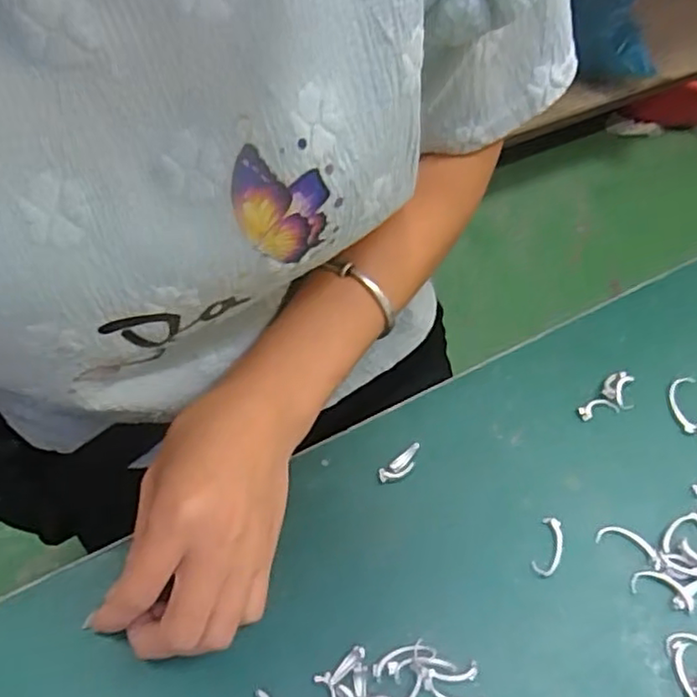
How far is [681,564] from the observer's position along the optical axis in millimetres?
335

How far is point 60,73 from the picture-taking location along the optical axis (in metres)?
0.207

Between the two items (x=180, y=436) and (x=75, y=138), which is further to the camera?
(x=180, y=436)

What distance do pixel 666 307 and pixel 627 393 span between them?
6.7 cm

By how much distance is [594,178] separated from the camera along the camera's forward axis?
5.111 ft

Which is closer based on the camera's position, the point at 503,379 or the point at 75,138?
the point at 75,138

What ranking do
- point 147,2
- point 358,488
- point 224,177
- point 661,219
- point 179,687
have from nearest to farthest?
point 147,2, point 224,177, point 179,687, point 358,488, point 661,219

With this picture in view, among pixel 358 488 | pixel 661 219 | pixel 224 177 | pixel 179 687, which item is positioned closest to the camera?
pixel 224 177

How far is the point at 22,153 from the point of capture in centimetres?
21.0

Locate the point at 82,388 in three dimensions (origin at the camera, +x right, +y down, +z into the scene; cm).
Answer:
(-11.7, 1.8, 29.0)

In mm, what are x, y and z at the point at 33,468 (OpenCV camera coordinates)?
(-231, 88, 483)

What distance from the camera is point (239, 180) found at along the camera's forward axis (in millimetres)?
237

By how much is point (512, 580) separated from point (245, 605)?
0.131 meters

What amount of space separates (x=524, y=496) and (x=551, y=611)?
0.187ft

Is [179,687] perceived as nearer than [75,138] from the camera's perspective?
No

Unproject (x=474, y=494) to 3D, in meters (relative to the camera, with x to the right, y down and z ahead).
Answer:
(0.066, 0.077, 0.346)

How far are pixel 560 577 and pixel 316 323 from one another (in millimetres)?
178

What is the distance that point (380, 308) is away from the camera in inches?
14.32

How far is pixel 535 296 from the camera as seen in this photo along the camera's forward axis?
1388 millimetres

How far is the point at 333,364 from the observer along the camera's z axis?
35.0cm

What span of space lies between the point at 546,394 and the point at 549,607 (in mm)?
115

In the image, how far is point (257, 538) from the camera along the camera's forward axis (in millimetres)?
296

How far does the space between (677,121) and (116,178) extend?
1.621 metres
